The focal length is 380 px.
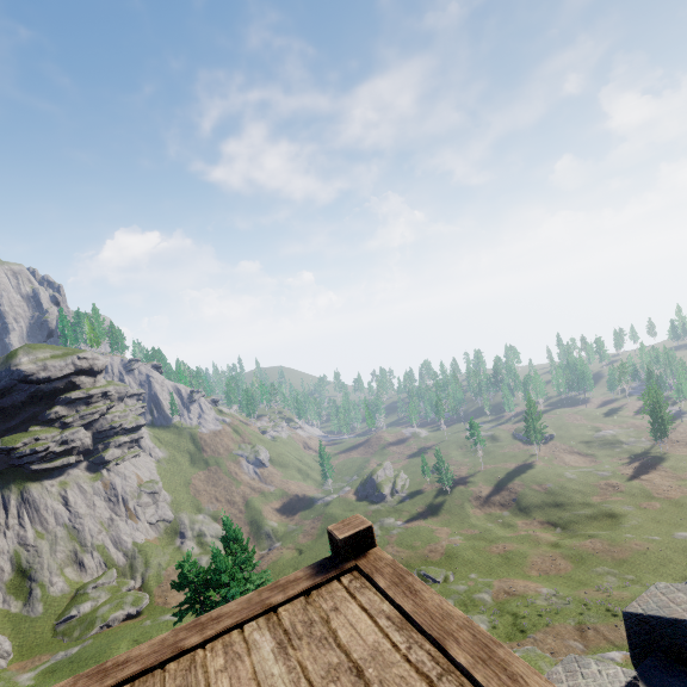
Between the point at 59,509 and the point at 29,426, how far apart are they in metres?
17.0

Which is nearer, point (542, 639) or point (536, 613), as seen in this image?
point (542, 639)

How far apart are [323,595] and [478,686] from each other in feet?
4.05

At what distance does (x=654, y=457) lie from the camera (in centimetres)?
7764

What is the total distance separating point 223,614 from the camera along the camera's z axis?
2616mm

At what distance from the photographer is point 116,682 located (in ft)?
7.23

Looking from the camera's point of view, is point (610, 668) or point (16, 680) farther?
point (16, 680)

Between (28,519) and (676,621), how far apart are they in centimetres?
8152

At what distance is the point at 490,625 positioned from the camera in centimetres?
3764

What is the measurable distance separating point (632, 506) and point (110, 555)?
287 ft

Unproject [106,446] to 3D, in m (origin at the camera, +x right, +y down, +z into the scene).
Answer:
(-47.72, 21.04, 75.42)

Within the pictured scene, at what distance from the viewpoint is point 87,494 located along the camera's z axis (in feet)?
223

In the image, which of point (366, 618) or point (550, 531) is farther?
point (550, 531)

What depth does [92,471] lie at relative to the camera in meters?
72.0

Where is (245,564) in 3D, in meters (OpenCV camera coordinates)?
(-10.31, 23.25, 38.88)

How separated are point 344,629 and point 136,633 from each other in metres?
64.8

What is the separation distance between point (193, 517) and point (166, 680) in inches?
3469

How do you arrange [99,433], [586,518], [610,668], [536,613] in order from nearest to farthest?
[610,668] < [536,613] < [586,518] < [99,433]

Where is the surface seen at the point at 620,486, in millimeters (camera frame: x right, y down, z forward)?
(49973, 25990, 68611)

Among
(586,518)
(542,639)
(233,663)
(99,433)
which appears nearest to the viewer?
(233,663)

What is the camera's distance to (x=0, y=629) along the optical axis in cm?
4919

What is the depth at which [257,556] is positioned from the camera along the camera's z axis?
72.9 metres

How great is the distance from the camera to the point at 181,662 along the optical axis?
7.59ft
